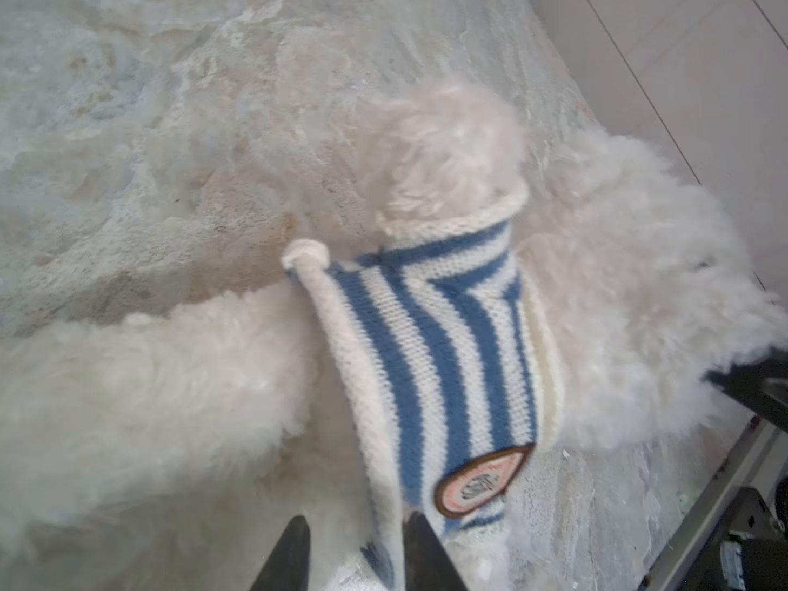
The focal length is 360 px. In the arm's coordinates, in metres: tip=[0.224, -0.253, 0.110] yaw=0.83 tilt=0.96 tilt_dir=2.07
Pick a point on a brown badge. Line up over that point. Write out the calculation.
Brown badge: at (480, 481)
Spot straight below the gripper: (262, 520)
Gap right in the picture ≈ 0.048 m
Gap up in the picture ≈ 0.013 m
Picture right, in the arm's axes = (cos(yaw), sin(yaw)) = (cos(0.83), sin(0.83)) = (0.675, 0.738)
Picture up, in the arm's axes = (-sin(yaw), cos(yaw)) = (-0.738, 0.675)
Move = gap right × picture right + gap up × picture up = 0.048 × (0.675, 0.738) + 0.013 × (-0.738, 0.675) = (0.023, 0.044) m
Target = tip + move = (0.224, -0.253) + (0.023, 0.044) = (0.247, -0.209) m
Length of the move = √(0.023² + 0.044²) = 0.050 m
Lined up before the move (within 0.02 m)? 0.050 ≥ 0.02, so no
